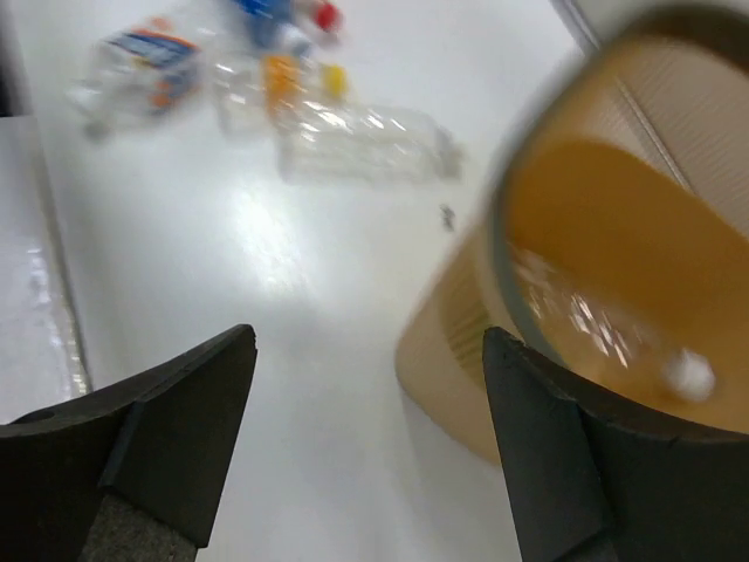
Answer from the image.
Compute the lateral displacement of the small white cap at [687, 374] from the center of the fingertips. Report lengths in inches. right: 9.7 in
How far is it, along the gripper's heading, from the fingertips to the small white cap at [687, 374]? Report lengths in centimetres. about 9.5 cm
